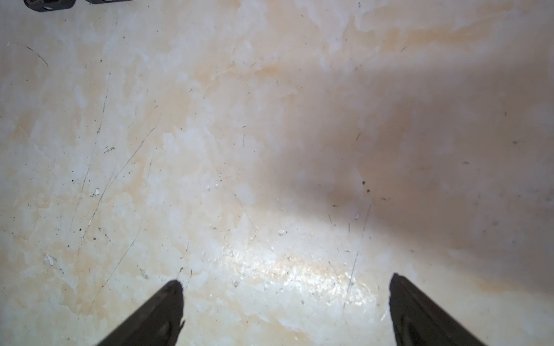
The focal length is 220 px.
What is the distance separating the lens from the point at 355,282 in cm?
14.0

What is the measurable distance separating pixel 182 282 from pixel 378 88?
0.207 meters

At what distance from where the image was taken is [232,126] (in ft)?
0.553

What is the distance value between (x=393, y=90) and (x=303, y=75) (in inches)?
2.21

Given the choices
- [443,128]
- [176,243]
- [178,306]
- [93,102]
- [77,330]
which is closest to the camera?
[178,306]

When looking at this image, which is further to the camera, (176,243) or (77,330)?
(77,330)

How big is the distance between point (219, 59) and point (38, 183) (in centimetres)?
27.2

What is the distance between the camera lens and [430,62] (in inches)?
4.69

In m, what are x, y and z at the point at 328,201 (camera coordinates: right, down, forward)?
(0.035, 0.017, 0.144)

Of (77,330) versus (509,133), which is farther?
(77,330)

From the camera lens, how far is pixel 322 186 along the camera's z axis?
14.5 centimetres

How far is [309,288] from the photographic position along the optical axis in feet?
0.498

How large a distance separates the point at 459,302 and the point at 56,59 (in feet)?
1.324

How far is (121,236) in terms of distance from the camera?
8.70 inches

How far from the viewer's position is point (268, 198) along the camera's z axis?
160mm

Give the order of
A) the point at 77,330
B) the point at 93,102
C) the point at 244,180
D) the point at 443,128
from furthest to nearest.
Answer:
1. the point at 77,330
2. the point at 93,102
3. the point at 244,180
4. the point at 443,128

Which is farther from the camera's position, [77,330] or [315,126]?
[77,330]

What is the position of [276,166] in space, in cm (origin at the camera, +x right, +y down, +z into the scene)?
(0.0, -0.4, 15.7)

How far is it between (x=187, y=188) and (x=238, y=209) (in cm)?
5.0

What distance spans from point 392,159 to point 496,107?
55 millimetres

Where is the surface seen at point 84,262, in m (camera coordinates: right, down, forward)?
(-0.205, 0.089, 0.245)

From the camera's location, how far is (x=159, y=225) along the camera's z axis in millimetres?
201

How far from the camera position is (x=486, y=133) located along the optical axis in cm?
11.1
